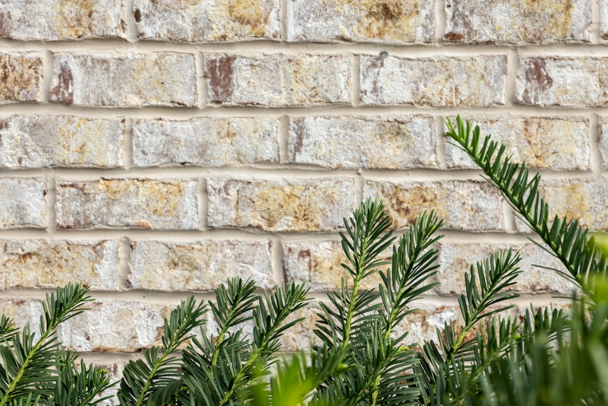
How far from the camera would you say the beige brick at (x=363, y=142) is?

0.959 m

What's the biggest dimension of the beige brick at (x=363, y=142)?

0.195 m

